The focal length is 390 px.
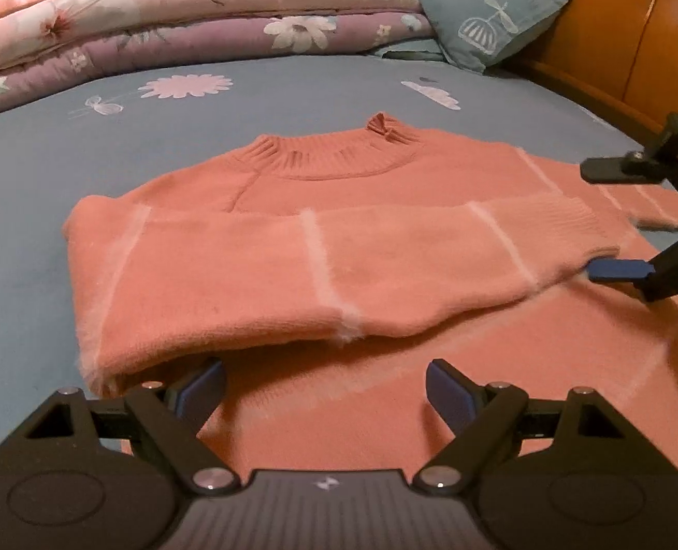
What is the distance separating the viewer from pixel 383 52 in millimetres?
800

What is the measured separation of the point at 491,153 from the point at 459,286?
236 mm

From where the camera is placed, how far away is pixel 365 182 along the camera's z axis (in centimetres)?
31.0

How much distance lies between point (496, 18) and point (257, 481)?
3.354 feet

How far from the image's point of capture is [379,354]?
0.19 meters

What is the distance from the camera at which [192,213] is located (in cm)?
24.4

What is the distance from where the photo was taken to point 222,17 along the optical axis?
24.71 inches

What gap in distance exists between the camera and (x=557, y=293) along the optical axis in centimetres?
23.8

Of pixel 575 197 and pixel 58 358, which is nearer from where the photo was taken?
pixel 58 358

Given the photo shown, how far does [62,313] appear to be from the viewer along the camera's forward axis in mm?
186

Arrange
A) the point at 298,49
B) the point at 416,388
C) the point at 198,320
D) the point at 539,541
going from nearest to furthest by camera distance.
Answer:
the point at 539,541 → the point at 198,320 → the point at 416,388 → the point at 298,49

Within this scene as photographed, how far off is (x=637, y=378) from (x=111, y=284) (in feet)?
1.01

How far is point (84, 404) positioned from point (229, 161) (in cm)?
27.5

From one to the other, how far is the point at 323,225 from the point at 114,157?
0.24 metres

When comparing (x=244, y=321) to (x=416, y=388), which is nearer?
(x=244, y=321)

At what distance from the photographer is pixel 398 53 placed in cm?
81.0

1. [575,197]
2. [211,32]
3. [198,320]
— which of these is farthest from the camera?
[211,32]

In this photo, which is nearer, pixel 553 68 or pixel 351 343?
pixel 351 343

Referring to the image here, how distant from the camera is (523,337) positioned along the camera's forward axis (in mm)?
208

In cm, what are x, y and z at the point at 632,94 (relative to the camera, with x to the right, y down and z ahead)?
(69.9, -42.3, 64.0)

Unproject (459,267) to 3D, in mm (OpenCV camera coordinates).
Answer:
(79, -5, 245)

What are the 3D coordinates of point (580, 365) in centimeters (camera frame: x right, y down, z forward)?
(14.5, 5.4, 19.5)

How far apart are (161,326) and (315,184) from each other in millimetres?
190
